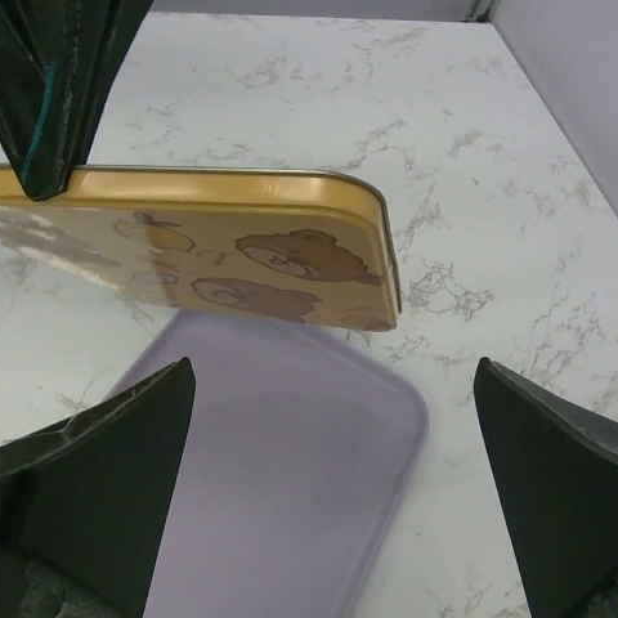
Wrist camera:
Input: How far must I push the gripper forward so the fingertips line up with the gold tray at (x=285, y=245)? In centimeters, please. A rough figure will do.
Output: I'd say 6 centimeters.
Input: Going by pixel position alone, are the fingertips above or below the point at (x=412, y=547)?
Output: In the image, the fingertips are above the point at (x=412, y=547).
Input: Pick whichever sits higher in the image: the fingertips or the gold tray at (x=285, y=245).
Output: The gold tray at (x=285, y=245) is higher in the image.
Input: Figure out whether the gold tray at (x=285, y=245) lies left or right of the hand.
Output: Pretty sure it's left.
